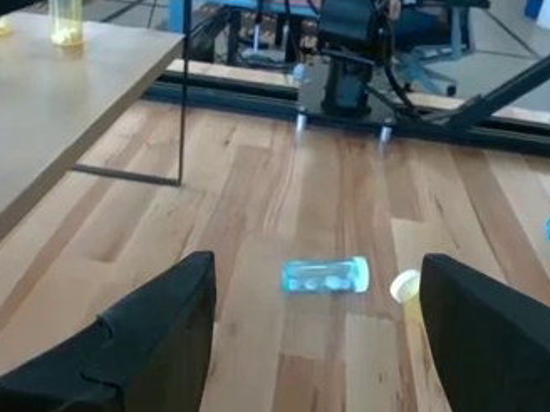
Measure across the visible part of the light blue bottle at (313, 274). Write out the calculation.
True size ≈ 6.5 cm
Edges: (282, 274), (368, 274)
Apparent size = 368 - 282 = 86 px
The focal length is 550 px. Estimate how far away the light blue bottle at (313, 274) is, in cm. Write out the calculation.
Distance from the camera = focal length × true size / apparent size = 550 × 6.5 / 86 = 41.6 cm
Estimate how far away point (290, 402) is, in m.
0.32
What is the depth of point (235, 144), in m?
0.62
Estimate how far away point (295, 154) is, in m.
0.62
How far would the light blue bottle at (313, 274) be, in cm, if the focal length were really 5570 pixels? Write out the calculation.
Distance from the camera = focal length × true size / apparent size = 5570 × 6.5 / 86 = 421.0 cm
